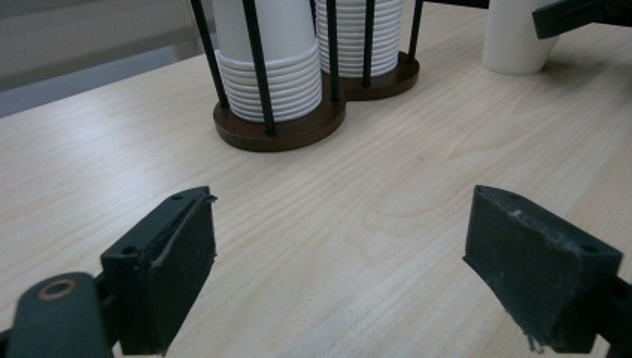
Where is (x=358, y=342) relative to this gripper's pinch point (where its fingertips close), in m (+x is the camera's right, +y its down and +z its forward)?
(0.006, 0.056, 0.011)

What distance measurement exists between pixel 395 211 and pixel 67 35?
53.97 inches

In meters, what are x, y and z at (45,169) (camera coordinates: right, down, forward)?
(-0.190, -0.007, 0.225)

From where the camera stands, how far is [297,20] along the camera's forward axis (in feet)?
0.671

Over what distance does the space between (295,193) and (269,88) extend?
2.69 inches

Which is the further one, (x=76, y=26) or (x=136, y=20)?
(x=136, y=20)

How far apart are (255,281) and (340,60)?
0.202 meters

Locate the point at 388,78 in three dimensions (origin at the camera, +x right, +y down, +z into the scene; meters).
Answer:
(0.065, -0.088, 0.282)

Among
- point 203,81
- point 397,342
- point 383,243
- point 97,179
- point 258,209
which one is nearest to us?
point 397,342

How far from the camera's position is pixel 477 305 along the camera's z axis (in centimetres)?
13.2

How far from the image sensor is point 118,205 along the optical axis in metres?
0.191

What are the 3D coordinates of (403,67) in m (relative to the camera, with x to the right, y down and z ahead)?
(0.082, -0.102, 0.297)

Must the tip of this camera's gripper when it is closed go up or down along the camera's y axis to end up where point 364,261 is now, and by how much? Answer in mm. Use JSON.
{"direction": "down", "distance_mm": 32}

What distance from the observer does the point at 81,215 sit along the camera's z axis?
186 mm

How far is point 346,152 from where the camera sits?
0.719 feet

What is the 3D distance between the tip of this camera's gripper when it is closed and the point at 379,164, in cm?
10.1

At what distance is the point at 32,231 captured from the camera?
0.178 metres

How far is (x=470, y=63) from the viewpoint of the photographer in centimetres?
32.4

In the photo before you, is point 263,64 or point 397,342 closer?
point 397,342

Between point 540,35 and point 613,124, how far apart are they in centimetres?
8.5

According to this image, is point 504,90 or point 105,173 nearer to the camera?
point 105,173

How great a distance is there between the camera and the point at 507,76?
0.974 ft

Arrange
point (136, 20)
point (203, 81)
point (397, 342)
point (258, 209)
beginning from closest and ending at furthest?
1. point (397, 342)
2. point (258, 209)
3. point (203, 81)
4. point (136, 20)

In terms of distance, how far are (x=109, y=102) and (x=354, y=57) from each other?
23.2 centimetres

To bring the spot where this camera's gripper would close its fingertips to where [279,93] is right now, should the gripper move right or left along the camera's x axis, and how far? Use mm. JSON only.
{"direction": "left", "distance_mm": 35}

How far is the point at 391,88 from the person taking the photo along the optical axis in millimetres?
274

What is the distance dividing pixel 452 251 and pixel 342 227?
2.14 inches
